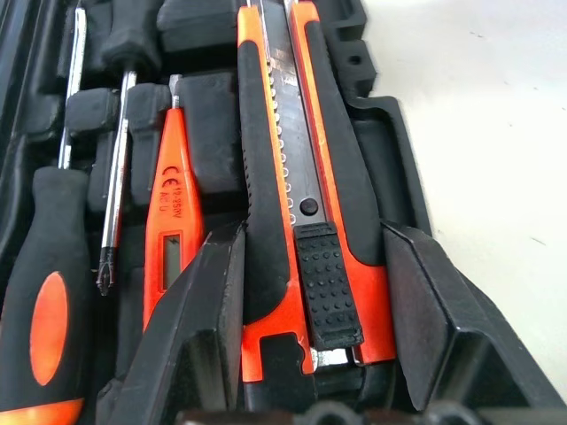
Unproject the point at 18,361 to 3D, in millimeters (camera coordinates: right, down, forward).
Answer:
(-67, 38, 88)

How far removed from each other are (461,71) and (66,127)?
14.9 centimetres

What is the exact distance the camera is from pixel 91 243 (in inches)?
4.41

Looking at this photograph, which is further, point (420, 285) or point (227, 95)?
point (227, 95)

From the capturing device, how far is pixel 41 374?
3.45 inches

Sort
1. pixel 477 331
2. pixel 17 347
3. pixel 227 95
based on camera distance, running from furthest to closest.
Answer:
1. pixel 227 95
2. pixel 17 347
3. pixel 477 331

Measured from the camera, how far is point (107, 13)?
15.1 centimetres

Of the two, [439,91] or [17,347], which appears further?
[439,91]

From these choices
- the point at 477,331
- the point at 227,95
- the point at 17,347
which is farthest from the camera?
the point at 227,95

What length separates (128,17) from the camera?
14.0cm

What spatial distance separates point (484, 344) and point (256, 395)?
0.172 feet

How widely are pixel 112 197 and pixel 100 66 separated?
0.208 ft

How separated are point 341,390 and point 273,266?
3.6cm

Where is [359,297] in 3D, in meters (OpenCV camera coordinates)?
(0.020, 0.022, 0.091)

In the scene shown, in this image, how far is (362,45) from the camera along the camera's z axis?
12.4 cm

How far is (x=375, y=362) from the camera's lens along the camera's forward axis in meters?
0.089

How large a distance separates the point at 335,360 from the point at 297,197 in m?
0.048

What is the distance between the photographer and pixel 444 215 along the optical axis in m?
0.112

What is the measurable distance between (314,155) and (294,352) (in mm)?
62

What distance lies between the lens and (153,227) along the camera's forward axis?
100mm

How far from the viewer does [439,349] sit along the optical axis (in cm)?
6.4

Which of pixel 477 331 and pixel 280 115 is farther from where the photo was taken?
pixel 280 115

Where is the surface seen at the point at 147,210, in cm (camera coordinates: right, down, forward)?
(-4.3, -0.1, 11.0)
